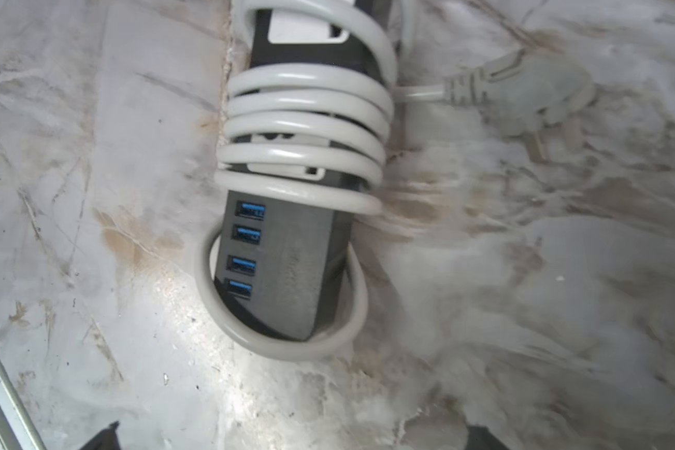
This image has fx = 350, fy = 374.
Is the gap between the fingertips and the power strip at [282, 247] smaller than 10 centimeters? Yes.
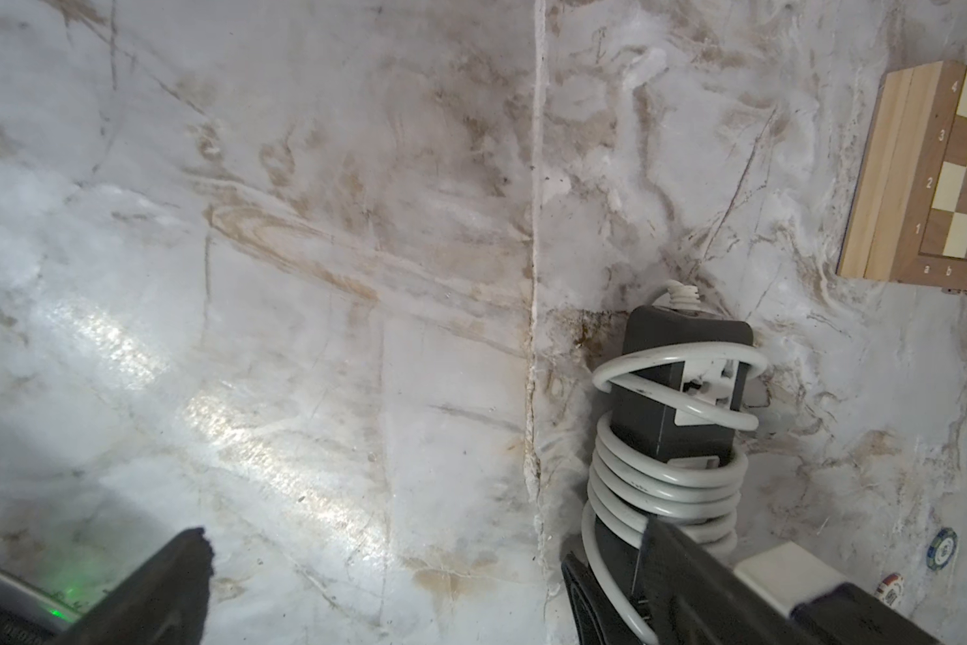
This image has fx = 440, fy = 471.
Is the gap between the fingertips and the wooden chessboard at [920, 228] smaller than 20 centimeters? No.
